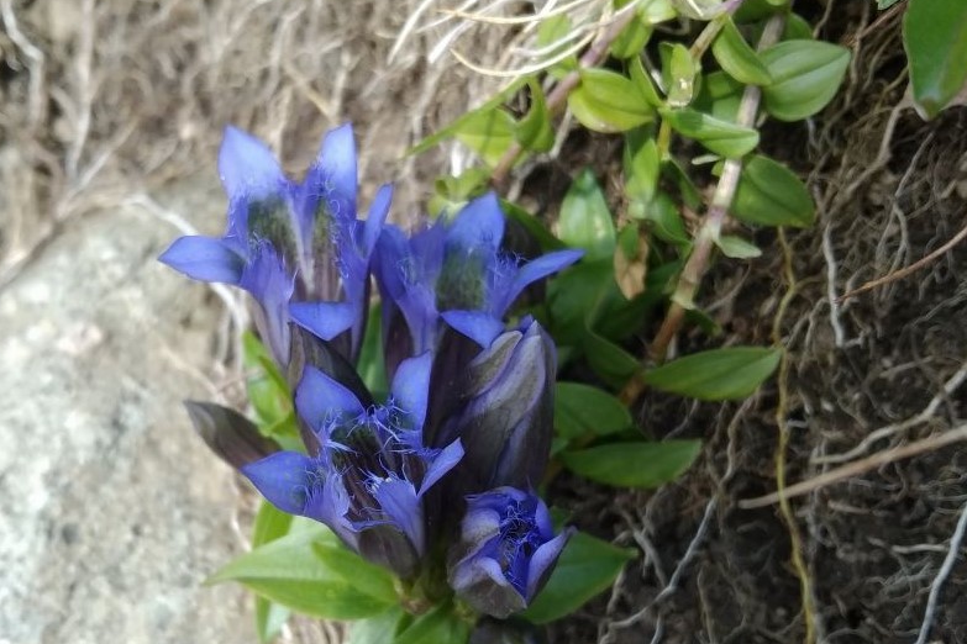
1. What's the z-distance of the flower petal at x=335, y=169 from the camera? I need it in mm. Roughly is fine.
The camera is 279 mm from the flower petal at x=335, y=169.
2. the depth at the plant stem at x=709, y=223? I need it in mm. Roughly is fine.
The camera is 283 mm from the plant stem at x=709, y=223.
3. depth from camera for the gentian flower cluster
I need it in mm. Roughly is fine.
Roughly 278 mm from the viewpoint.
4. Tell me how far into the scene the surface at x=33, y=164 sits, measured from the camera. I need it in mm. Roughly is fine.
About 373 mm.
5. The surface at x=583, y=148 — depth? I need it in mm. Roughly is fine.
Roughly 310 mm.
